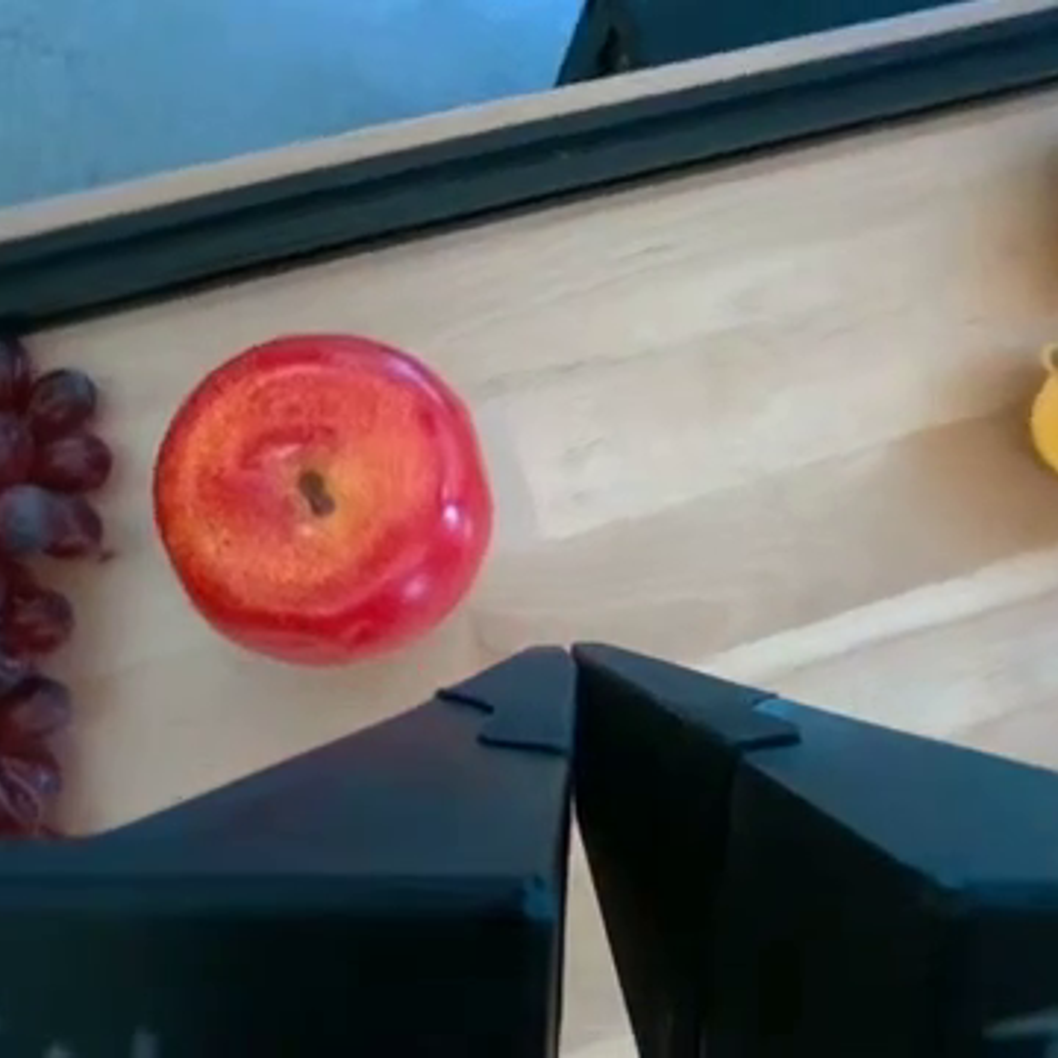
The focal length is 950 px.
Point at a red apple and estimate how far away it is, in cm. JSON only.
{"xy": [318, 489], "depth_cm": 21.0}
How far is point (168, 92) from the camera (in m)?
1.007
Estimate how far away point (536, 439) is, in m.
0.288
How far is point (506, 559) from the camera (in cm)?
28.3
